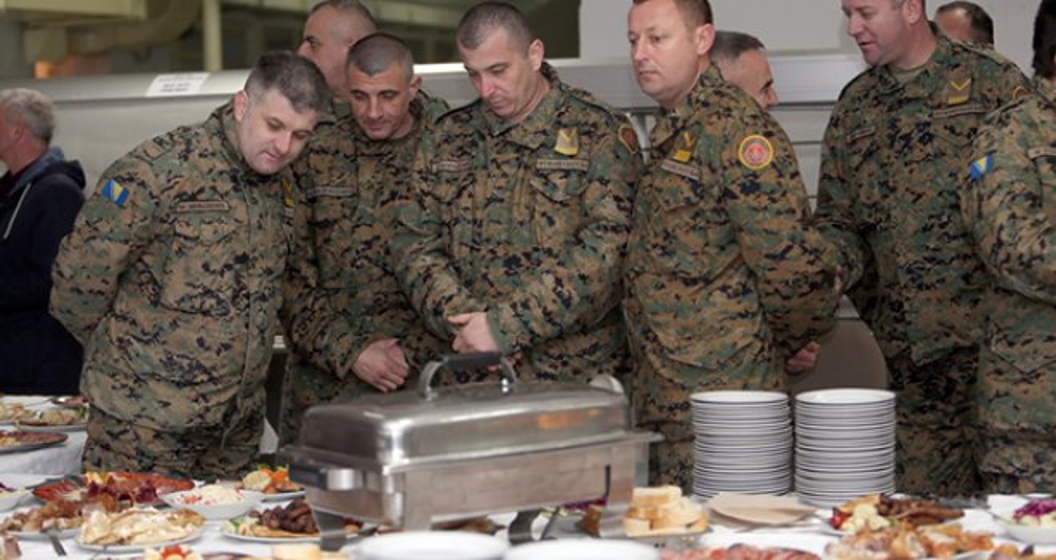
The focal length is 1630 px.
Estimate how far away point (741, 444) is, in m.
3.062
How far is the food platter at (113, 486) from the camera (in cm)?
311.5
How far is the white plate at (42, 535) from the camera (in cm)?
278.3
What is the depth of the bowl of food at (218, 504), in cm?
294.8
